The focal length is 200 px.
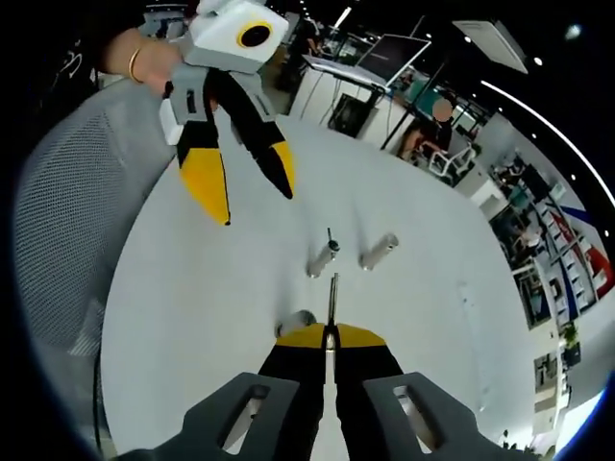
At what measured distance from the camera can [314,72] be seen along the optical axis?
1.487 m

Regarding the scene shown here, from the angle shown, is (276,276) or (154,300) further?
(276,276)

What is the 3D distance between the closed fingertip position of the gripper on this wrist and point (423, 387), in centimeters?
8.6

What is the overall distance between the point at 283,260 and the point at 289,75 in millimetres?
3578

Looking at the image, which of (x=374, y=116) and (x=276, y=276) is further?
(x=374, y=116)

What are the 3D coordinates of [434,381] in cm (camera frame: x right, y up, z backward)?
(17.1, -22.0, -21.0)

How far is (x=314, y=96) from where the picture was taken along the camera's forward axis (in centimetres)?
167.2

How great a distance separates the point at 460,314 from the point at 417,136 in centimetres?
215.8

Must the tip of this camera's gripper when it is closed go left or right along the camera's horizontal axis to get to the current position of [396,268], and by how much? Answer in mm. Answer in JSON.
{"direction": "right", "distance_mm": 118}

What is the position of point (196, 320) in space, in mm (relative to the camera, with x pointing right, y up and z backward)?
(-122, -84, -161)

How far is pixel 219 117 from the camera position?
0.372 meters

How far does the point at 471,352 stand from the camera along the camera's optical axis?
0.869 ft

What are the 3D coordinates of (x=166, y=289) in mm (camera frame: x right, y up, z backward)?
(-160, -57, -163)

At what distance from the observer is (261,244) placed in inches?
9.55

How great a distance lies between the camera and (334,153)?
0.447 metres

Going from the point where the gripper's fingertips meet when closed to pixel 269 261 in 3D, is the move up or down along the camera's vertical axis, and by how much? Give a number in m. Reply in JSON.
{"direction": "up", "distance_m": 0.030}

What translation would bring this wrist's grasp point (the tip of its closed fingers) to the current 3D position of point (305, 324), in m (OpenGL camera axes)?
(-0.015, -0.006, -0.018)

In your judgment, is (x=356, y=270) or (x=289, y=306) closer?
(x=289, y=306)

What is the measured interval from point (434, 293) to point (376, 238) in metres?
0.150

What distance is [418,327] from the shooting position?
25.7 centimetres

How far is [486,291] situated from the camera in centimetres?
40.3

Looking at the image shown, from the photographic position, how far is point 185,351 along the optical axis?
0.454ft

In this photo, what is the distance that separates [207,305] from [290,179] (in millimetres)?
149

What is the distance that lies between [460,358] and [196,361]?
0.397 meters

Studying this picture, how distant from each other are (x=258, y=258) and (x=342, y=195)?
0.200 m

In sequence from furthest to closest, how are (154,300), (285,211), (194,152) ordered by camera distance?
1. (285,211)
2. (154,300)
3. (194,152)

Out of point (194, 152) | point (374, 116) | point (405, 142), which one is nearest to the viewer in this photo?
point (194, 152)
